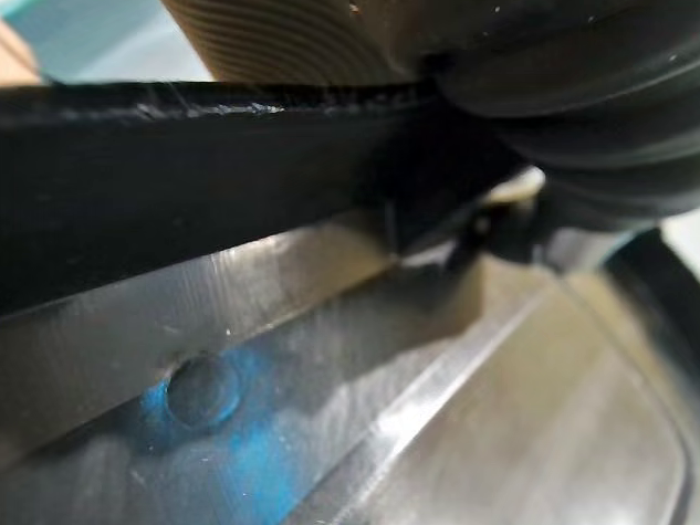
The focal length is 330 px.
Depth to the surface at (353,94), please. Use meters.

0.062 meters

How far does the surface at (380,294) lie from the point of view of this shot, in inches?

4.8 inches

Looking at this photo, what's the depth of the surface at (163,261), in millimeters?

77 millimeters

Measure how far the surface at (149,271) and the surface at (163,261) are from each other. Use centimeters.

0.4 centimeters

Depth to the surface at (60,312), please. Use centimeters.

6.5 centimeters

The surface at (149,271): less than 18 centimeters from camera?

Yes

